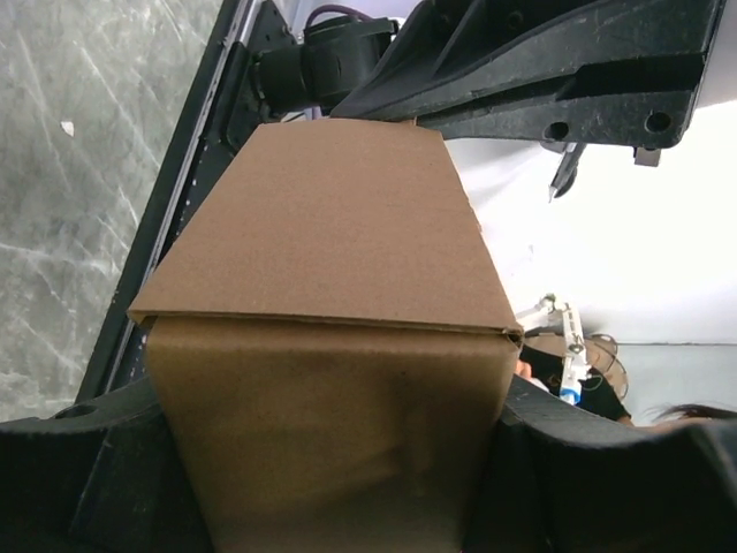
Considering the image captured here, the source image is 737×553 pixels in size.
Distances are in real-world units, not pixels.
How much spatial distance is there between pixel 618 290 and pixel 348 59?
1641 millimetres

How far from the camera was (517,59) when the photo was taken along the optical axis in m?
0.147

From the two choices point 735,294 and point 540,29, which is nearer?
point 540,29

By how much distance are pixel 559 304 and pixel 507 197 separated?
0.443 meters

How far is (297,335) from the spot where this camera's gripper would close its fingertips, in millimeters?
83

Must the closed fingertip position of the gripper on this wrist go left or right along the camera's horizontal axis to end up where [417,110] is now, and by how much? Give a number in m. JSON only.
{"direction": "right", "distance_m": 0.023}

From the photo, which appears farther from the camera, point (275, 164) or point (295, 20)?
point (295, 20)

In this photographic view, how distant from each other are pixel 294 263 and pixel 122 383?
30.6 cm

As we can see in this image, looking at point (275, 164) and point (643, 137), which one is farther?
point (643, 137)

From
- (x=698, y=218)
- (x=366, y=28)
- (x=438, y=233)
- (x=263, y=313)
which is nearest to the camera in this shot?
(x=263, y=313)

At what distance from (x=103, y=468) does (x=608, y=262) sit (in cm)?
170.7

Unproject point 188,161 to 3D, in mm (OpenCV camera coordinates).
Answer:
(-157, -103, 394)

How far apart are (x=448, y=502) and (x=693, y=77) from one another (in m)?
0.159

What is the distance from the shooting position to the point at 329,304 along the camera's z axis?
6.9 centimetres

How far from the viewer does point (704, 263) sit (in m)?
1.470

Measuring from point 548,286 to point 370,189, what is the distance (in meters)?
1.755

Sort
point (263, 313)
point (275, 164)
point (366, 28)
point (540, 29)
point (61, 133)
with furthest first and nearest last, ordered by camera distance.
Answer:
1. point (366, 28)
2. point (61, 133)
3. point (540, 29)
4. point (275, 164)
5. point (263, 313)

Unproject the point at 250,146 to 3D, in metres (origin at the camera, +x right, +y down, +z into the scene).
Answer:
(-0.033, -0.038, 0.128)

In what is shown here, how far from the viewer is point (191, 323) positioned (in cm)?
6.8

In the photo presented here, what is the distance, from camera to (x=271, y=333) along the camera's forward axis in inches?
2.64

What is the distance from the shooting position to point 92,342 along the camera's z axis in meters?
0.303

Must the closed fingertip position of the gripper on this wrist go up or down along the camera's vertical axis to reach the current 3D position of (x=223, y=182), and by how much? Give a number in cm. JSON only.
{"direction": "up", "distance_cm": 4.1}

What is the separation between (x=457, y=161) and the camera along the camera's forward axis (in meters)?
1.167

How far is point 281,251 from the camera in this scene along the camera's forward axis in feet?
0.265

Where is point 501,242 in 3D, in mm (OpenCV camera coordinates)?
(448, -123, 1501)

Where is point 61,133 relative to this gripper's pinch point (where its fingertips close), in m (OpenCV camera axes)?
(-0.191, -0.112, 0.138)

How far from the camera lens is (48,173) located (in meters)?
0.280
